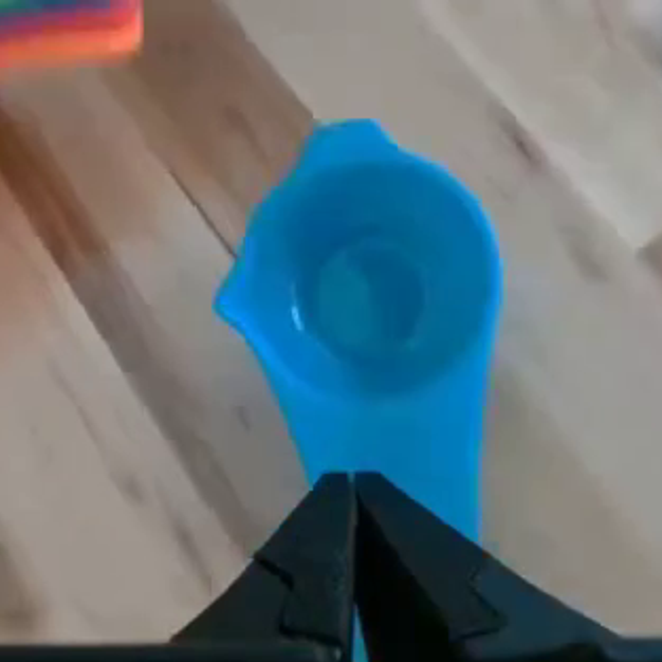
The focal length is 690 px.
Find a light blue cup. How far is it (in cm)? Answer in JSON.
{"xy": [360, 288], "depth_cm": 17.9}
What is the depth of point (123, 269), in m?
0.204
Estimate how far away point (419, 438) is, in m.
0.157
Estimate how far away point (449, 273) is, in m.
0.162
